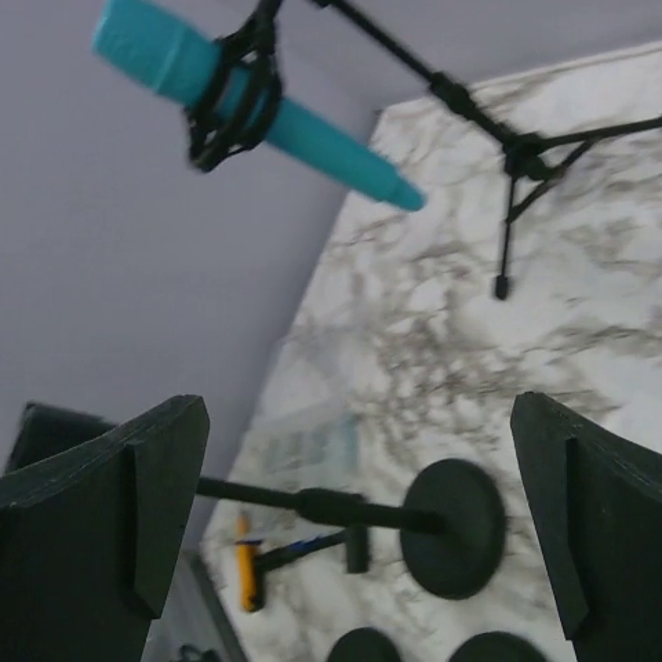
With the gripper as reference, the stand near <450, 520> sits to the right.
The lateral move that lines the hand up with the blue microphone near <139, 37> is 4.7 inches left.
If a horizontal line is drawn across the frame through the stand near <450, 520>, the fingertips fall above it.
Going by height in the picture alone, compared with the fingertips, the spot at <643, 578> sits lower.
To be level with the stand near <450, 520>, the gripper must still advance 3.3 inches.
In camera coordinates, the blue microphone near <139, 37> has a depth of 11.0 inches.
